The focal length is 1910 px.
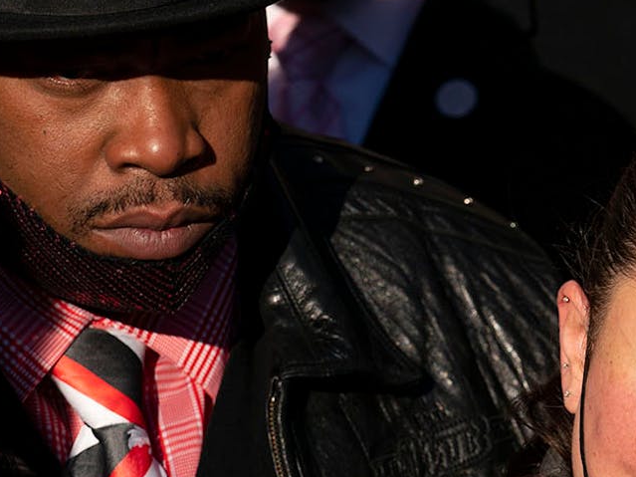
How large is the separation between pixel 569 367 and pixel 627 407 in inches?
9.2

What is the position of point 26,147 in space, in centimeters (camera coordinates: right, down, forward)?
(-43, -13, 291)

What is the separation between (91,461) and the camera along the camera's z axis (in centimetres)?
300

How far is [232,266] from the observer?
327 centimetres

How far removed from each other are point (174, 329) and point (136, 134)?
0.45m

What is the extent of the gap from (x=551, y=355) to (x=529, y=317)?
3.1 inches

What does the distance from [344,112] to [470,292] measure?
106cm

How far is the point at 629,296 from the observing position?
8.35ft

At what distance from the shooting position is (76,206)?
2.91m

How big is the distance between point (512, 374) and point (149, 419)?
64 centimetres

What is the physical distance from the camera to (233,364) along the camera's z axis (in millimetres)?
3232

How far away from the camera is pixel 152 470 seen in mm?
3028

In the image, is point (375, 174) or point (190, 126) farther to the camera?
point (375, 174)

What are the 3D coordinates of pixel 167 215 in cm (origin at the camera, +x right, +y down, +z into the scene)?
(-22, -3, 289)

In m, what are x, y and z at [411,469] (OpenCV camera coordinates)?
(0.16, 0.39, 3.20)

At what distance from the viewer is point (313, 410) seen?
3.19 meters

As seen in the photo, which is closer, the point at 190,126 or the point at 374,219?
the point at 190,126

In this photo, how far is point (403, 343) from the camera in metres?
3.31

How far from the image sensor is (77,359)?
3076 millimetres

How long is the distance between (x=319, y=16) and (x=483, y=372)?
4.29 ft
